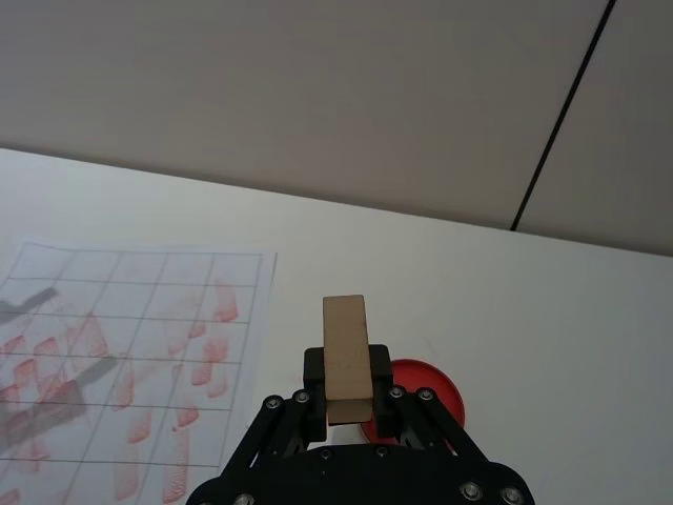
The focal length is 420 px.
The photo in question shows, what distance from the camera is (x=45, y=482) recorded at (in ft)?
0.85

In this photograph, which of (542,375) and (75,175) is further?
(75,175)

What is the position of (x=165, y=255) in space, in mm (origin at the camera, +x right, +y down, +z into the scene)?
(-147, 2, 357)

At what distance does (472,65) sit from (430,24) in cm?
4.2

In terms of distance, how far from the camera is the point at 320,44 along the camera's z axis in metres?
0.31

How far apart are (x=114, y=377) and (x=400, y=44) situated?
31.8 cm

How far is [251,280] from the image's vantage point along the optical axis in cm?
34.5

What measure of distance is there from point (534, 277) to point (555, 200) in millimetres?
72

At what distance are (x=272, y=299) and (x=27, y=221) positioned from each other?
0.24m

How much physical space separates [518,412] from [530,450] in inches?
0.96

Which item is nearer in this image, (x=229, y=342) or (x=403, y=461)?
(x=403, y=461)

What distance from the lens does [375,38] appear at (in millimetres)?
298

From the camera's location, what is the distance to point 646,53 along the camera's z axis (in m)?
0.27

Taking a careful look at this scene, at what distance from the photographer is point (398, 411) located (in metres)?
0.15

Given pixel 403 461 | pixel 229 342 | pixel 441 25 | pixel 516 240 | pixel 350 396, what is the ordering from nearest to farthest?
pixel 403 461
pixel 350 396
pixel 441 25
pixel 229 342
pixel 516 240

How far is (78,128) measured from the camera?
42.1cm

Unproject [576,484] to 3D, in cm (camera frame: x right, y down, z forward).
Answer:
(15.4, 14.8, 26.1)

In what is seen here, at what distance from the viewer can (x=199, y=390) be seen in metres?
0.29

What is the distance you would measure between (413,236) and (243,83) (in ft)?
0.65

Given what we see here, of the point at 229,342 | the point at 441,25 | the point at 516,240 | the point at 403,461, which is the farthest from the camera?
the point at 516,240

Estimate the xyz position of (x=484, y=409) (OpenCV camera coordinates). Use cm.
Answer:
(10.4, 11.0, 28.8)

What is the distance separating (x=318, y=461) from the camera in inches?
4.39

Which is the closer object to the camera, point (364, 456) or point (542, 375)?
point (364, 456)
